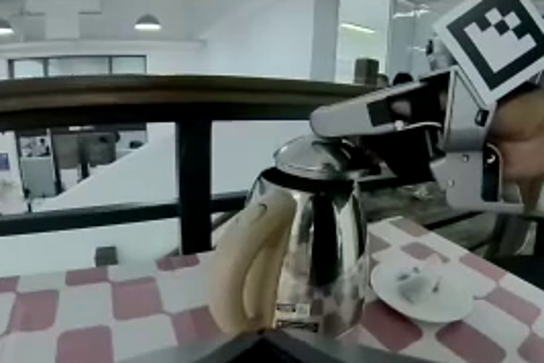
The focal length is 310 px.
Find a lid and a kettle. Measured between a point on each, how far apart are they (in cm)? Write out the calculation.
Lid: at (310, 156), depth ≈ 27.6 cm
Kettle: at (286, 266), depth ≈ 26.7 cm
Offset across the image ≈ 10.1 cm
Depth offset = 27.6 - 26.7 = 0.9 cm
Straight-line distance = √(offset across the image² + depth offset²) = √(10.1² + 0.9²) = 10.1 cm
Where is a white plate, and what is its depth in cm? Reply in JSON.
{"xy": [432, 294], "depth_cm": 39.5}
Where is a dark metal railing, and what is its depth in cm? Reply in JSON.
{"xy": [296, 98], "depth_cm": 57.3}
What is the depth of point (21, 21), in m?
4.846
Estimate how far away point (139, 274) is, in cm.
44.0
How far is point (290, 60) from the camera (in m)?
3.636
